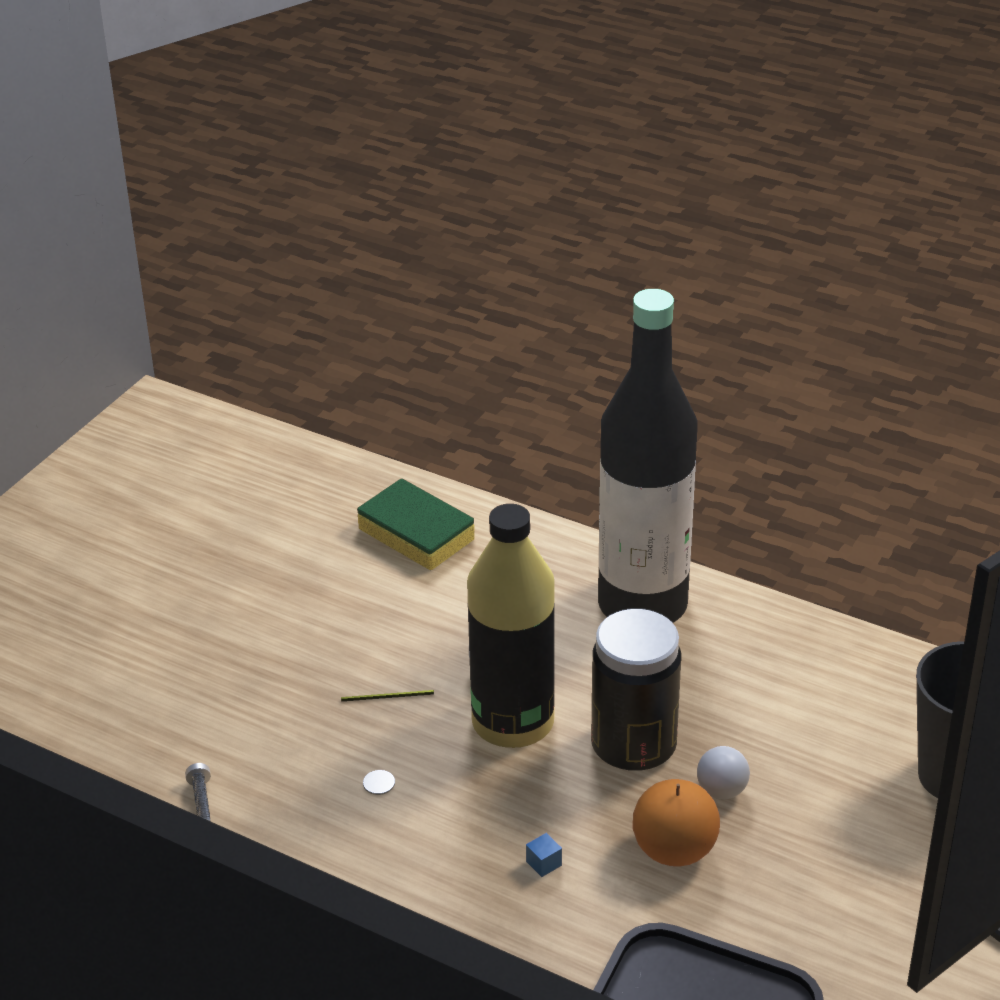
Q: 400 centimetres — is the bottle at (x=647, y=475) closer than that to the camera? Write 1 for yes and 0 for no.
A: 1
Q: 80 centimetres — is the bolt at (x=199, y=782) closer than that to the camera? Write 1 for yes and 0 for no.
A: 0
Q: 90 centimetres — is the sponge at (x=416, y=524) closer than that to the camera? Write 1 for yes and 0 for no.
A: 0
